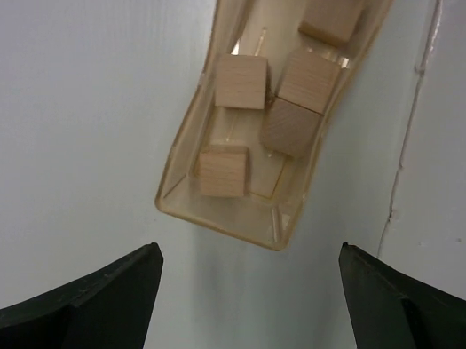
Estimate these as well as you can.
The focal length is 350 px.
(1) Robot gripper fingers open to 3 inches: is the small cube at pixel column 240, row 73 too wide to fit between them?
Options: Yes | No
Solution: No
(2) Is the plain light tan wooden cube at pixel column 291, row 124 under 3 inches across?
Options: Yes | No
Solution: Yes
